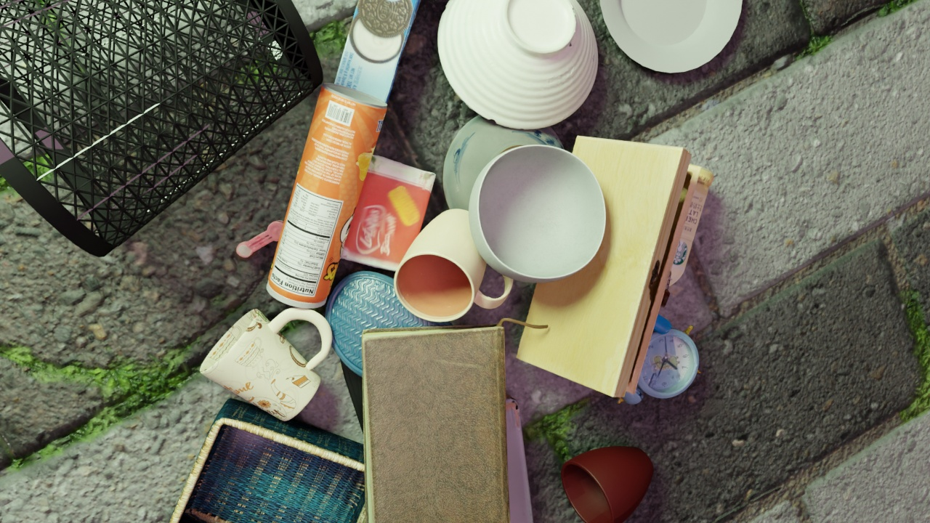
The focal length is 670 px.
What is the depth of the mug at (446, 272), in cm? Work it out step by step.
Opposite edges: (436, 216), (496, 308)
Physical size across the view ≈ 11.2 cm
Size in the image = √((496 - 436)² + (308 - 216)²) = 110 px
Distance = focal length · physical size / size in the image = 670 · 11.2 / 110 = 68.2 cm
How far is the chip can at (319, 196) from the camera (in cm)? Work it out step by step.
Opposite edges: (355, 90), (291, 306)
Physical size across the view ≈ 21.9 cm
Size in the image = √((355 - 291)² + (306 - 90)²) = 225 px
Distance = focal length · physical size / size in the image = 670 · 21.9 / 225 = 65.2 cm
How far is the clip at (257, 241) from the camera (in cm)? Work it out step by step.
Opposite edges: (236, 253), (283, 223)
Physical size across the view ≈ 5.8 cm
Size in the image = √((283 - 236)² + (253 - 223)²) = 56 px
Distance = focal length · physical size / size in the image = 670 · 5.8 / 56 = 69.4 cm
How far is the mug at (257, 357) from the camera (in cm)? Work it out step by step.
Opposite edges: (311, 309), (254, 405)
Physical size across the view ≈ 11.3 cm
Size in the image = √((311 - 254)² + (405 - 309)²) = 112 px
Distance = focal length · physical size / size in the image = 670 · 11.3 / 112 = 67.6 cm
